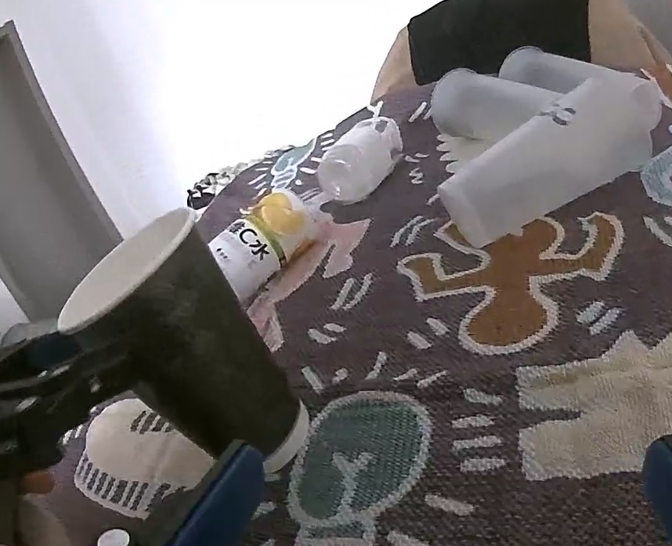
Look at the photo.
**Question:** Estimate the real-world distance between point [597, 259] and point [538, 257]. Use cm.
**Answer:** 4.2cm

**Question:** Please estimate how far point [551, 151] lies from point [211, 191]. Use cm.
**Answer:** 212.9cm

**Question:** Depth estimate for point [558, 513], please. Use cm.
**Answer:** 15.7cm

